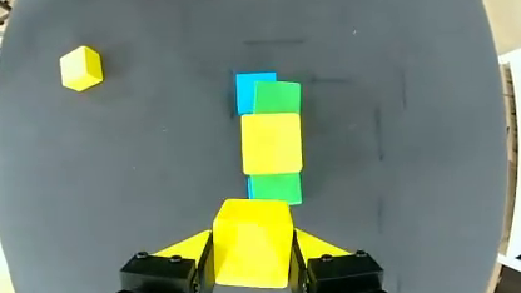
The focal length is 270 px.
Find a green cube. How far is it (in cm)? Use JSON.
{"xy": [276, 97], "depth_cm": 16.3}
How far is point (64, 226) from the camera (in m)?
0.21
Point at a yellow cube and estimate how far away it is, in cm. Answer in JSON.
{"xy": [271, 134], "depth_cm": 13.2}
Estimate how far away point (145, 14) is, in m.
0.22
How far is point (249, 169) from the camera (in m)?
0.13
